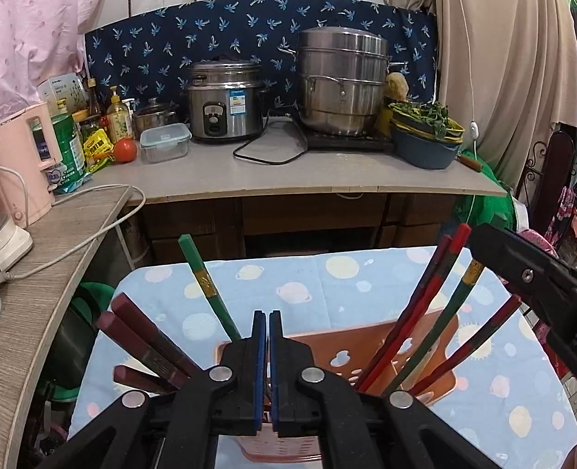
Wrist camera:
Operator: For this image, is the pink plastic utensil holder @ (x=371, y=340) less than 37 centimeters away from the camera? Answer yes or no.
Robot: yes
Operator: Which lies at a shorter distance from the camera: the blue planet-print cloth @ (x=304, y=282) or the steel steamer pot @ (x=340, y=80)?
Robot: The blue planet-print cloth is nearer.
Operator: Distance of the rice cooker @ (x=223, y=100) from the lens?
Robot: About 74.7 centimeters from the camera.
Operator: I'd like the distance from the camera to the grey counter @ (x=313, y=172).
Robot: I'd estimate 67.8 centimeters.
